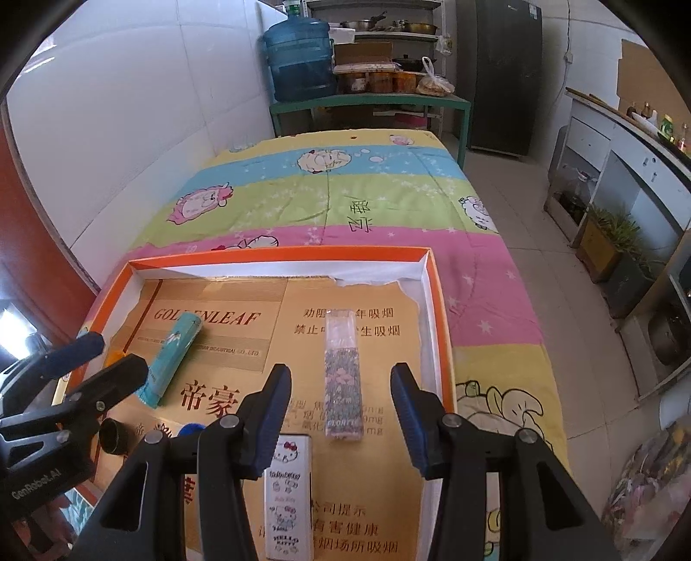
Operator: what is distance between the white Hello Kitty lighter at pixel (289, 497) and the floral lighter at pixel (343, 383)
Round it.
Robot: Around 7 cm
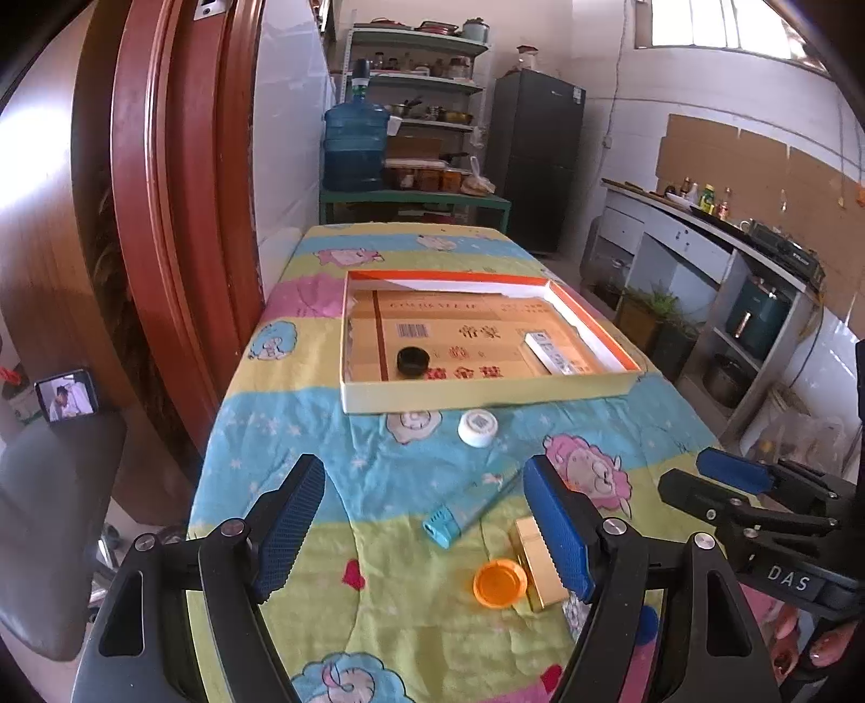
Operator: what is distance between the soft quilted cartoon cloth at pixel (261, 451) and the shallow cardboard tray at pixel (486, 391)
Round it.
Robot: Around 18 cm
